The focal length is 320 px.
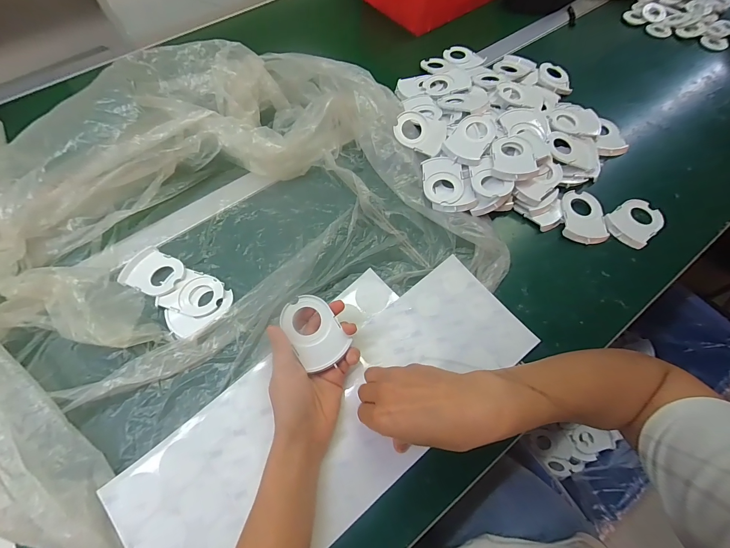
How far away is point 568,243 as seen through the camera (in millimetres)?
427

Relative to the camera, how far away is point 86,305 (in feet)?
1.224

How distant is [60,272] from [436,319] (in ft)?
1.448

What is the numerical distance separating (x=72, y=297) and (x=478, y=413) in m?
0.450

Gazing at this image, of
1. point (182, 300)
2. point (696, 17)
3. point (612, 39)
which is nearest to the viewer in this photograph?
point (182, 300)

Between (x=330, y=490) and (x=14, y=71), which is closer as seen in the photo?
(x=330, y=490)

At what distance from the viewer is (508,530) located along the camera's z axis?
0.416 metres

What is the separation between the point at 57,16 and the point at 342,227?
1.583 metres

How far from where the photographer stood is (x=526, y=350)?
36.7cm

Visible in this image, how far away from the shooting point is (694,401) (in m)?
0.265

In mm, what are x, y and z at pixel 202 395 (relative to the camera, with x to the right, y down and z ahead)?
(-178, 133, 354)

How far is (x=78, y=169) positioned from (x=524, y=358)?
1.868 ft

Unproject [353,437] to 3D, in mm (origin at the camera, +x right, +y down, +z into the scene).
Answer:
(-12, 168, 333)

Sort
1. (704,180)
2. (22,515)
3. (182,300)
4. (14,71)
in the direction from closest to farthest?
1. (22,515)
2. (182,300)
3. (704,180)
4. (14,71)

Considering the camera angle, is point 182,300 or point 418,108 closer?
point 182,300

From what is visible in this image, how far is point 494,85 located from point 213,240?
0.493 meters

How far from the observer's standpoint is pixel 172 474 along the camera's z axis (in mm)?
312

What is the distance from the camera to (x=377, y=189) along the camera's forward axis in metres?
0.482

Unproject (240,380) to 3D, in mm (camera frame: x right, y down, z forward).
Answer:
(-138, 118, 358)

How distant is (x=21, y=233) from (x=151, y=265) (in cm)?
15.4

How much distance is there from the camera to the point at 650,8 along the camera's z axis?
0.600 metres

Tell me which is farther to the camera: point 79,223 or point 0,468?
point 79,223

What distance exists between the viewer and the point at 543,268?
1.353 ft
